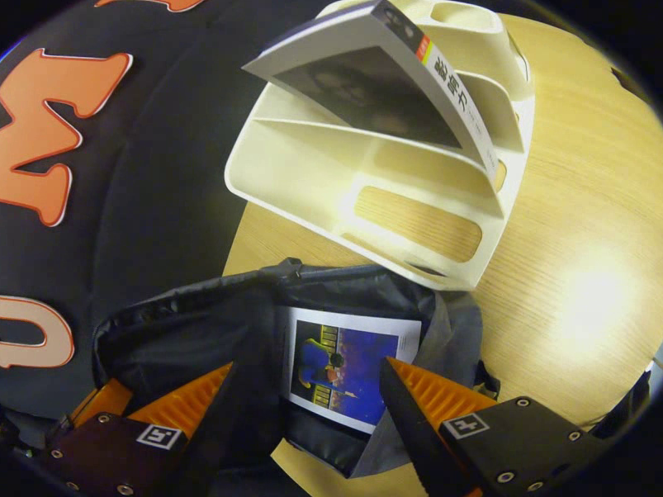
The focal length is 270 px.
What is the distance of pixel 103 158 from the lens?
29.8 centimetres

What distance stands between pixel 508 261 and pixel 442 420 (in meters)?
0.199

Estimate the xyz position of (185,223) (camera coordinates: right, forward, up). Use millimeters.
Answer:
(-310, 500, 65)

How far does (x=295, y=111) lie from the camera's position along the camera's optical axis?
25.4 cm

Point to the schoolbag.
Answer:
(199, 344)

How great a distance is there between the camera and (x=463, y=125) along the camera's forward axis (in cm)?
15.7

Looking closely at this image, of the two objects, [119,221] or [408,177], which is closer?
[408,177]

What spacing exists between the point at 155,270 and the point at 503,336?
0.624 meters

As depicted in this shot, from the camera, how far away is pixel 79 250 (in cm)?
32.9

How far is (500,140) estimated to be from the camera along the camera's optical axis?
0.220 m

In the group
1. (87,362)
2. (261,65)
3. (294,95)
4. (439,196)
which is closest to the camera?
(261,65)

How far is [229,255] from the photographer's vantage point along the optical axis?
2.034 feet

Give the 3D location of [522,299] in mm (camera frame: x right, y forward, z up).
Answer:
(183, 198, -51)

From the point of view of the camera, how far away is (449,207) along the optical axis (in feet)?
0.868

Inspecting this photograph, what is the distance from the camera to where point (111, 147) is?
0.300m

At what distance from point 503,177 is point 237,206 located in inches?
21.04

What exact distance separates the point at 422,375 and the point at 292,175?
0.260m

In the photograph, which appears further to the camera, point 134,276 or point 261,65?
point 134,276
